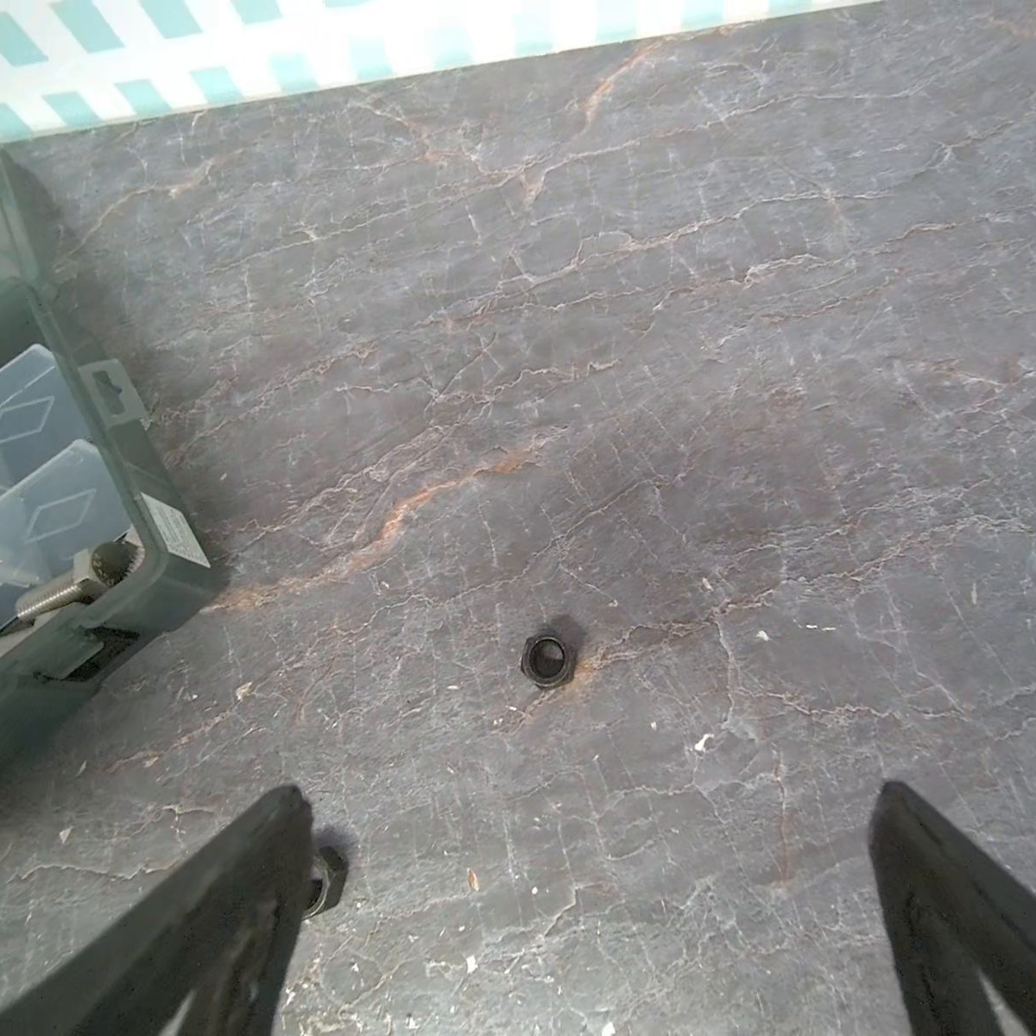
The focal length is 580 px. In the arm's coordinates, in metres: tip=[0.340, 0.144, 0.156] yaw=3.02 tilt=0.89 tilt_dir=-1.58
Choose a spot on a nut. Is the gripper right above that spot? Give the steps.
Nut: at (550, 661)
Going straight down, the gripper lands at: (639, 794)
Gap right in the image ~ -0.035 m
Gap up in the image ~ 0.047 m
Image right, in the arm's axes = (cos(yaw), sin(yaw)) = (cos(3.02), sin(3.02)) = (-0.993, 0.121)
Image up, in the arm's axes = (-sin(yaw), cos(yaw)) = (-0.121, -0.993)
Move = gap right * image right + gap up * image up = -0.035 * (-0.993, 0.121) + 0.047 * (-0.121, -0.993) = (0.029, -0.051) m
Goal = tip + move = (0.340, 0.144) + (0.029, -0.051) = (0.369, 0.093) m
Distance to move = sqrt(0.029**2 + (-0.051)**2) = 0.059 m
Lined up (within 0.02 m)? 0.059 >= 0.02, so no
